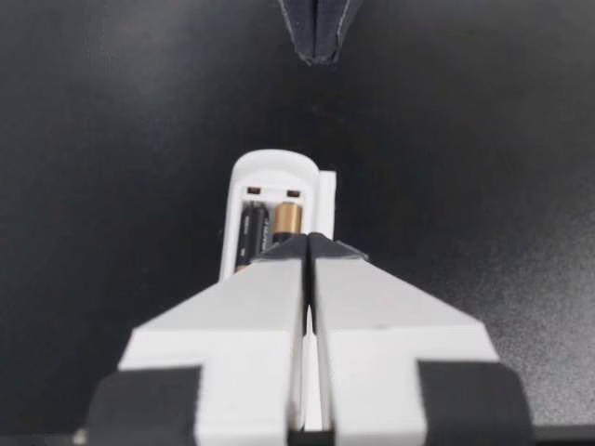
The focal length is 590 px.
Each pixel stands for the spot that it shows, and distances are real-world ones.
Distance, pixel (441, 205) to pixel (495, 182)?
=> 3.6 cm
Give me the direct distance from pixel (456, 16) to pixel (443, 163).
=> 10.7 cm
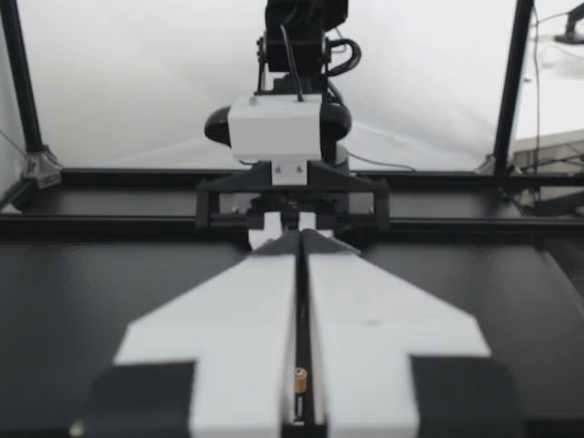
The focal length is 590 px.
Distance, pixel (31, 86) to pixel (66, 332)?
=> 45.6 cm
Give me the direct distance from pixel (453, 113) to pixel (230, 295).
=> 88.9 cm
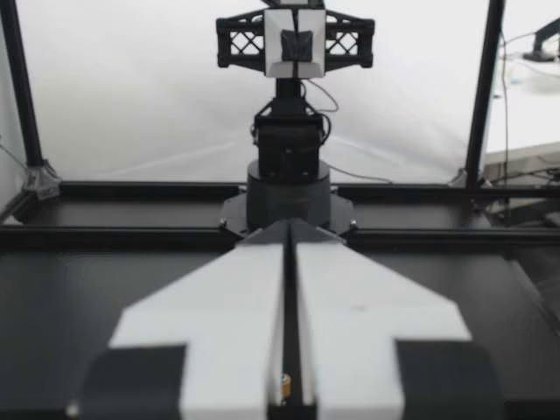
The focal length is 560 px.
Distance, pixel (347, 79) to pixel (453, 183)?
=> 24.7 cm
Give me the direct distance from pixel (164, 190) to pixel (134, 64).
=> 20.5 cm
